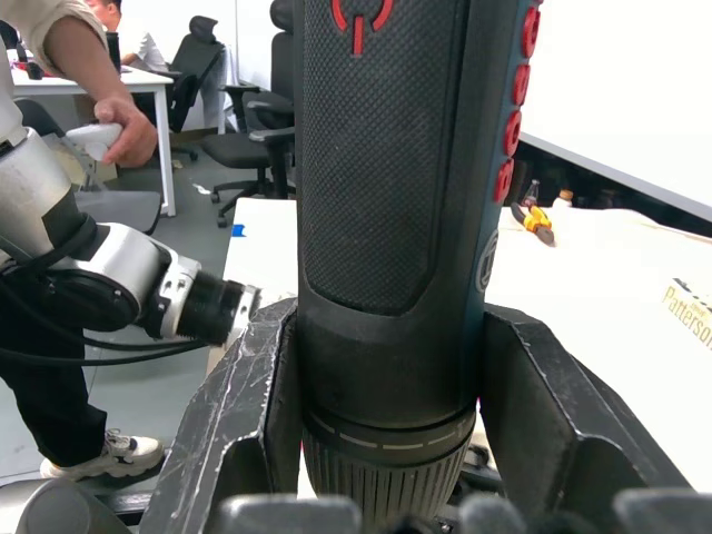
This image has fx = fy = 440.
**Tell me how far into the scene pixel (x=352, y=204) sits, measured from the camera. [centimetres] Reply in plain English.**
6.7 centimeters.

**Give me the depth of pixel (x=317, y=307). [centimetres] Reply in plain English.**
7.6 centimeters, roughly.

**What's the range from the camera to pixel (x=343, y=493)? [centimetres] Reply in plain English.**
I'd estimate 8.8 centimeters.

**Of the two, pixel (x=446, y=413) and pixel (x=411, y=109), which is closest to the camera? Reply in plain English.**
That would be pixel (x=411, y=109).

**From where this photo was taken, how far away is pixel (x=464, y=442)? [centimetres] Reply in plain English.**
I'd estimate 8.9 centimeters.

**What's the distance to pixel (x=352, y=362) from the camera position? [centimetres] Reply in plain English.**
Looks like 7.5 centimeters.

**How far from pixel (x=352, y=362) is pixel (x=317, y=307)? [centimetres] Reply in plain English.**
Roughly 1.1 centimeters in a straight line.

